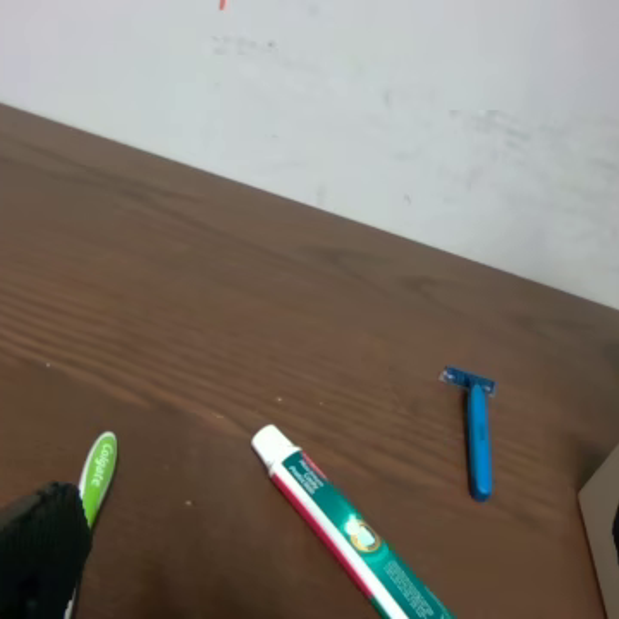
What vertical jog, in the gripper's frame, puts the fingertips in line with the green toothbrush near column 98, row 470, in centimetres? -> It's 11.0 centimetres down.
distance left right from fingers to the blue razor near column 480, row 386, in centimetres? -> Approximately 10.2 centimetres right.
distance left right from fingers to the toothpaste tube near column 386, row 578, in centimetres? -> Approximately 2.2 centimetres right.
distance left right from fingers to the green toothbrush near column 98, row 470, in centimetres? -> Approximately 11.2 centimetres left.
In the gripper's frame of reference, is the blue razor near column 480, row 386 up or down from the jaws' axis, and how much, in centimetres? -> Move 15.4 centimetres down.
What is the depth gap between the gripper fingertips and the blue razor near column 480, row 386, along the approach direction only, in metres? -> About 0.268 metres, forward only.
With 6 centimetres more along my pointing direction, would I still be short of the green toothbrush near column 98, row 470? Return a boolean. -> true
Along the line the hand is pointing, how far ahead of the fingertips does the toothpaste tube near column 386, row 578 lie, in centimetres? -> 10.3 centimetres or so.
